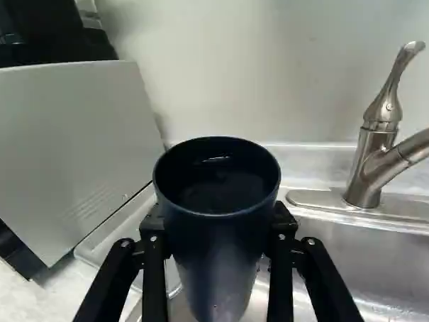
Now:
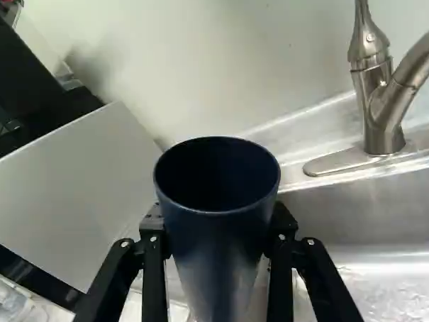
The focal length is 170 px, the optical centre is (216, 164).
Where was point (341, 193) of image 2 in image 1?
[312, 228]
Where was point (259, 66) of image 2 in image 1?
[283, 88]
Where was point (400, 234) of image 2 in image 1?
[346, 278]
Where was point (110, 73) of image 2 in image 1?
[135, 29]
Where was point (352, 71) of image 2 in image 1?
[362, 128]
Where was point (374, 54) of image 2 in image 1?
[386, 122]
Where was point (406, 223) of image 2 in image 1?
[354, 270]
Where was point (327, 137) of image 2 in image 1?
[315, 174]
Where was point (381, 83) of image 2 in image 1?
[382, 148]
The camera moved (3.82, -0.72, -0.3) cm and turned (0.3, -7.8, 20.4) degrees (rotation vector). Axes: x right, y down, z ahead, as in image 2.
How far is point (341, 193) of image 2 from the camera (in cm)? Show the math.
In image 1: (312, 228)
Lens distortion: small
With the camera's turn undone = (312, 228) rotated by (-0.3, 7.8, -20.4) degrees = (364, 190)
Shift in x = 364 - 341 = 23 px
Pixels from centre = 364 - 216 = 148 px
Depth = (focal length * move right - pixels from centre * move ahead) / shift = (170 * 3.82 - 148 * (-0.3)) / 23 = (649.4 - (-44.4)) / 23 = 693.8 / 23 = 30.2 cm
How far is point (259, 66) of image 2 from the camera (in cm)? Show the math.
In image 1: (283, 88)
Lens distortion: small
With the camera's turn undone = (283, 88) rotated by (-0.3, 7.8, -20.4) degrees = (278, 61)
Shift in x = 278 - 259 = 19 px
Pixels from centre = 278 - 216 = 62 px
Depth = (focal length * move right - pixels from centre * move ahead) / shift = (170 * 3.82 - 62 * (-0.3)) / 19 = (649.4 - (-18.6)) / 19 = 668 / 19 = 35.2 cm
